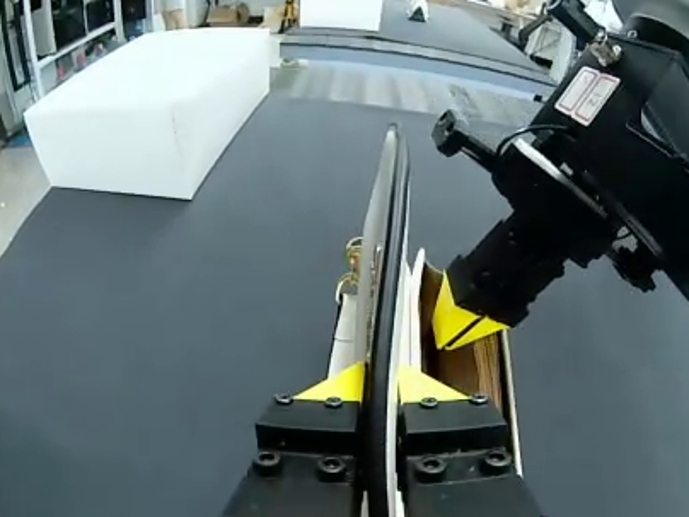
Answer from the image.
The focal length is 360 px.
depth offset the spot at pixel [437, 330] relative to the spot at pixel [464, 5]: -323.7 cm
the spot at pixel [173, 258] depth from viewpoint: 39.2 cm
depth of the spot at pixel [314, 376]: 31.2 cm
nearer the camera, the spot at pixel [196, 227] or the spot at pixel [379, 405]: the spot at pixel [379, 405]
